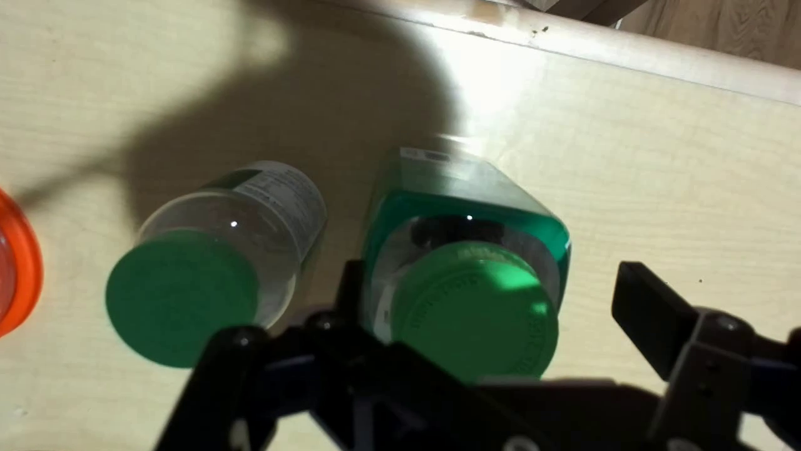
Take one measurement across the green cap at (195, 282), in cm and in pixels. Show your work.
True size ~ 5.9 cm
Opposite edges: (121, 337), (238, 251)
Size in the image = sqrt((238 - 121)**2 + (337 - 251)**2) = 145 px
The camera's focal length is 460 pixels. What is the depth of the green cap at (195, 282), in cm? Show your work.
Depth = focal length * true size / size in the image = 460 * 5.9 / 145 = 18.7 cm
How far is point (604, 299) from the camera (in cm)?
37.8
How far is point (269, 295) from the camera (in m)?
0.209
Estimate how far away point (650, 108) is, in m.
0.336
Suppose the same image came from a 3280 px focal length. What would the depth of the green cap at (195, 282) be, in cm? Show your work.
Depth = focal length * true size / size in the image = 3280 * 5.9 / 145 = 133.5 cm
